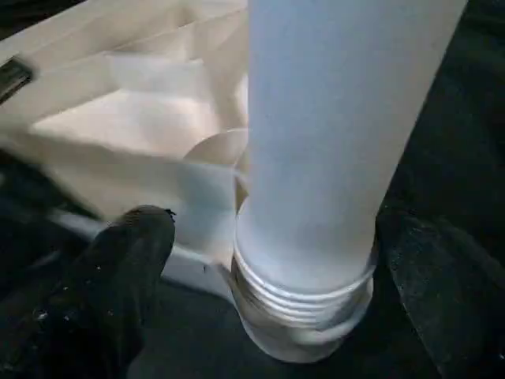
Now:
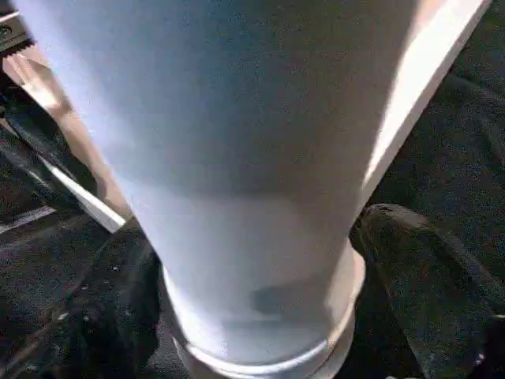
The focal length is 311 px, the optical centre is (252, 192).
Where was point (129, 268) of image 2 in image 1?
on the gripper
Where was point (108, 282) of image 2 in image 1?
on the gripper
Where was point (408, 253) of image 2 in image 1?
on the gripper
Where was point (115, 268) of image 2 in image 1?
on the gripper
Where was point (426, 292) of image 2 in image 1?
on the gripper
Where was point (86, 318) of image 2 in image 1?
on the gripper
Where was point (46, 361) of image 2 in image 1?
on the gripper
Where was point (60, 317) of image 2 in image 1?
on the gripper
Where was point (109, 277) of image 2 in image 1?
on the gripper
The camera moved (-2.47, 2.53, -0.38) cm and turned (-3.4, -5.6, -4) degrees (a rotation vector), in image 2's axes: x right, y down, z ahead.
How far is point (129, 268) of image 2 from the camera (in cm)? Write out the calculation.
Same point in image 1: it moves with the camera, so can't triangulate
Depth: about 6.8 cm
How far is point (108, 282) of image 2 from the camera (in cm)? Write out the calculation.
Same point in image 1: it moves with the camera, so can't triangulate
Depth: about 6.4 cm
